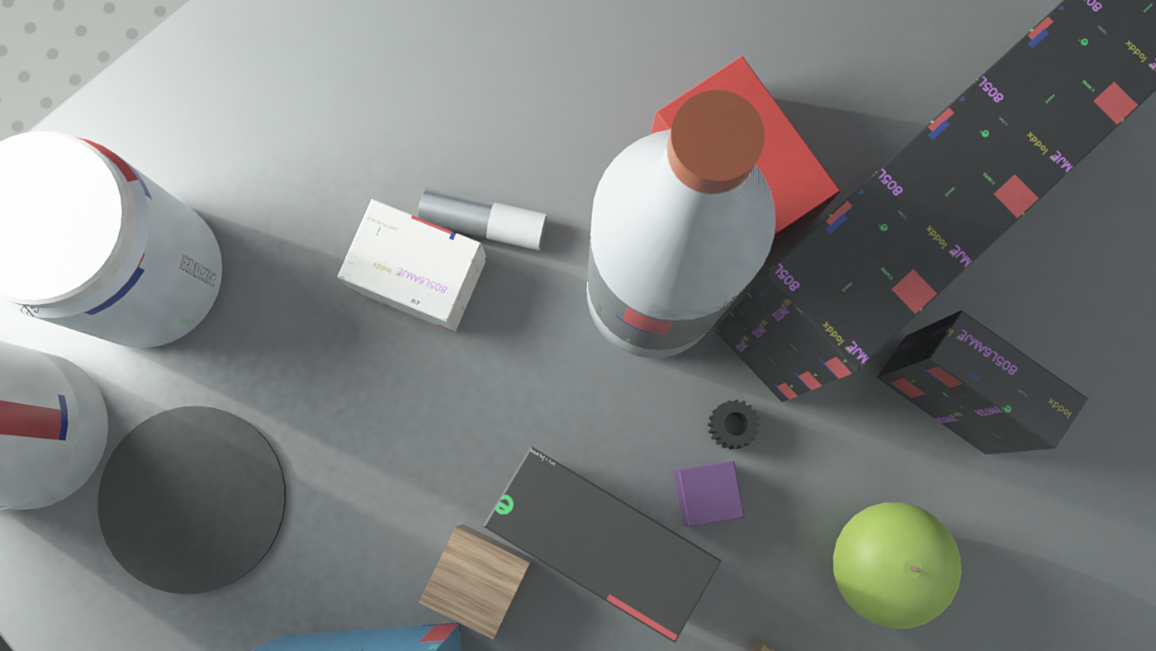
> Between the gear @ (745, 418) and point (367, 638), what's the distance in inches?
9 inches
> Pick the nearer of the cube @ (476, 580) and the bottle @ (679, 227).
the bottle
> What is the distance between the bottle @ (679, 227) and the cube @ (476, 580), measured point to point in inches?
10 inches
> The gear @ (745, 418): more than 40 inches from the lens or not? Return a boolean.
false
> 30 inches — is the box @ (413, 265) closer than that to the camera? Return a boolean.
true
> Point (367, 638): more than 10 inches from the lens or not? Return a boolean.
true
